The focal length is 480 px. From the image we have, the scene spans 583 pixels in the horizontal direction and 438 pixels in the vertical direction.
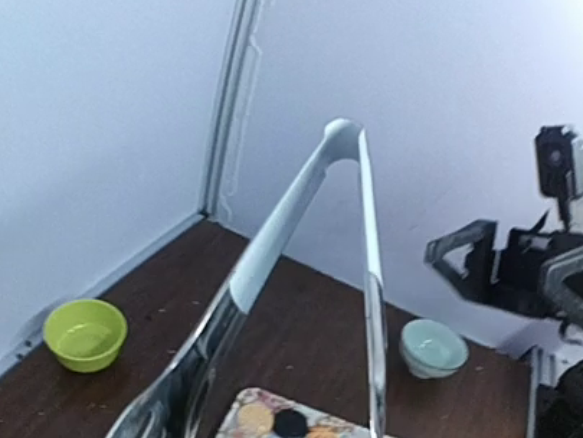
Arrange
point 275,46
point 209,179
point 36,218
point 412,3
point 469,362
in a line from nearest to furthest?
point 36,218, point 412,3, point 469,362, point 275,46, point 209,179

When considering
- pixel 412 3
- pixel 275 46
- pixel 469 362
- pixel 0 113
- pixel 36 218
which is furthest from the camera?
pixel 275 46

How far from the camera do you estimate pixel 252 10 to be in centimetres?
83.3

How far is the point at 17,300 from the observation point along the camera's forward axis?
0.594 metres

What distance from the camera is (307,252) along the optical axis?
0.993 m

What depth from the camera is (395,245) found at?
89.7 centimetres

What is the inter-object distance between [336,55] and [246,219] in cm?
40.2

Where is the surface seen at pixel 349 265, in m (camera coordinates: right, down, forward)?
(0.114, 0.093, 0.953)

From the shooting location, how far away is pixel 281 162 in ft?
3.100

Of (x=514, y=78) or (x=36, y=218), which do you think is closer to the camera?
(x=36, y=218)

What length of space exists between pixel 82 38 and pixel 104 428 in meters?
0.476

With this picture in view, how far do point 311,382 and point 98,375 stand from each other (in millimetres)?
304

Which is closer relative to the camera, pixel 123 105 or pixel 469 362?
pixel 123 105

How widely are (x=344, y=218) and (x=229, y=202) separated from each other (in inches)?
10.57

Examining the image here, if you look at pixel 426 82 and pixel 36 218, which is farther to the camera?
pixel 426 82

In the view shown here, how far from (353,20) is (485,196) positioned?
14.80 inches

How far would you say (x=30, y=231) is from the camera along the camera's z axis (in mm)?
584

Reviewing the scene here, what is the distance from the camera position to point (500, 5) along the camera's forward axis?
65.2cm

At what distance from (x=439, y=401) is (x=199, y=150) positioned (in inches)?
24.87

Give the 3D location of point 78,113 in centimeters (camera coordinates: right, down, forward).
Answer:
(-28.3, -14.2, 59.3)

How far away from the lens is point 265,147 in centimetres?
95.0

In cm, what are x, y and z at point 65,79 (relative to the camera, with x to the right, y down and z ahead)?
(-28.3, -17.4, 54.8)

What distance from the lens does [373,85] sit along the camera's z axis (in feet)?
2.626
